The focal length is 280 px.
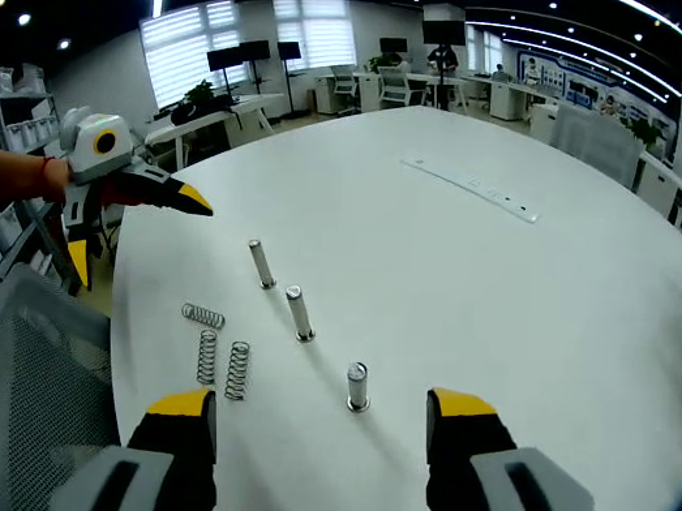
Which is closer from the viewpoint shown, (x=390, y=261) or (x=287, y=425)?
(x=287, y=425)

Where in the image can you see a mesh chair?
[16,398]

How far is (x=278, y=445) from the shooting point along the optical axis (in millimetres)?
163

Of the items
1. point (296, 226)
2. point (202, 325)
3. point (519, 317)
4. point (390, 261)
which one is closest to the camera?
point (519, 317)

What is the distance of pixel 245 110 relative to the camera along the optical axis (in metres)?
1.892

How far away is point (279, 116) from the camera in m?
4.371

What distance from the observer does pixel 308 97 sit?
4.462m

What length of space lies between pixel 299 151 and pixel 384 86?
3.376m

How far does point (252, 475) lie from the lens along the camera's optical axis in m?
0.142

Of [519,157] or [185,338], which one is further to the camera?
[519,157]

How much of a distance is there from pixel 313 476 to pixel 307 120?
4.731 meters

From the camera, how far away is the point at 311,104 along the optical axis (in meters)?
4.568

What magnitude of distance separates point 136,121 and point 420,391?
4.783 meters

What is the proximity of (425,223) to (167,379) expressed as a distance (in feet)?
1.179

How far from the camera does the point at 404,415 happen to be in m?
0.176

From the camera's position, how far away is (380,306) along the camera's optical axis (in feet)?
0.854

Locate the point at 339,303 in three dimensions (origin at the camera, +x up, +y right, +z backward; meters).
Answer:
(-0.047, -0.001, -0.268)

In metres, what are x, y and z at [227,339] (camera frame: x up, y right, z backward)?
(-0.081, -0.109, -0.240)
